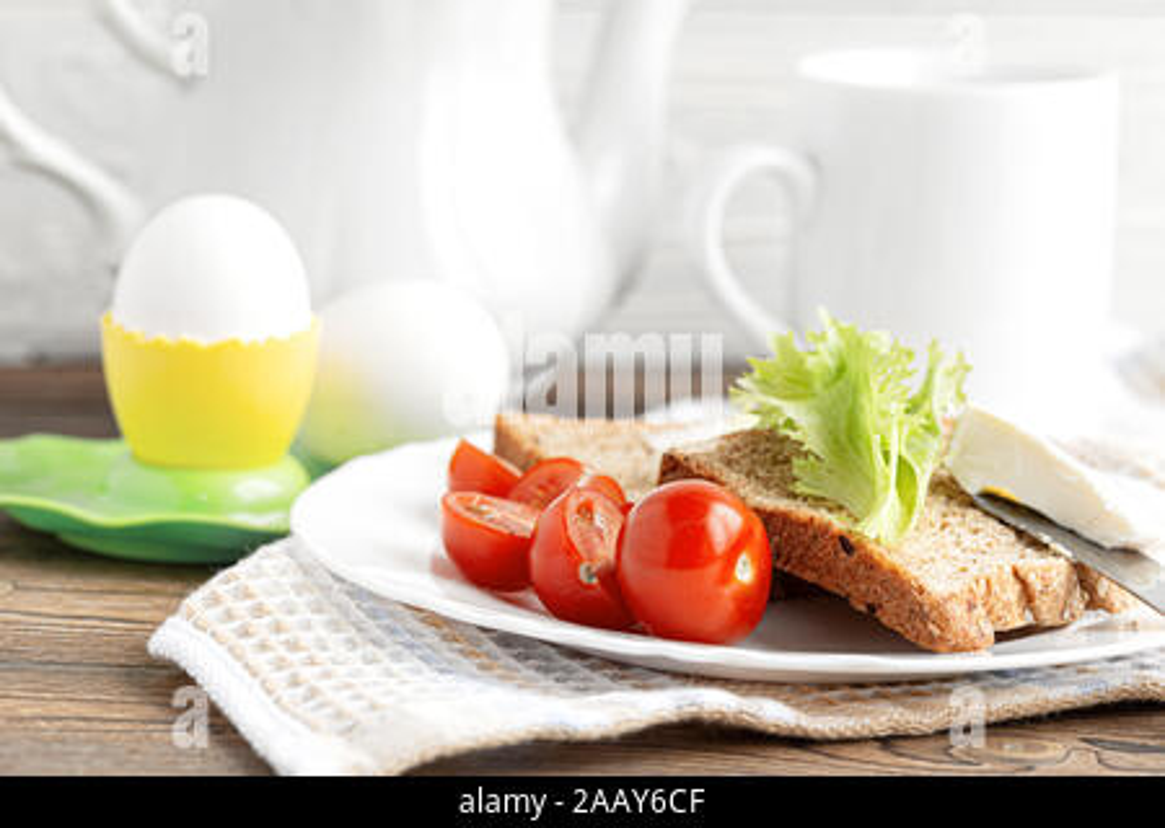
Can you estimate how far the red cherry tomato near (695,565) is from the white egg near (402,368) in mm? Format: JSON

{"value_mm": 161}

Estimate the distance between the camera and the yellow egg cup. Answer in mm. Format: JSON

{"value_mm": 599}

Which is closer to the camera if you compare the green lettuce leaf and the white egg near (402,368)? Format: JSON

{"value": "green lettuce leaf"}

What's the depth of the red cherry tomato near (695,565) in this frame in mm? Format: JSON

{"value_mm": 509}

I need the actual distance from the white mug near (938,210) to the yellow egg cup near (208,397), not the on-screen one. Answer in mm. Format: JSON

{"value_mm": 198}

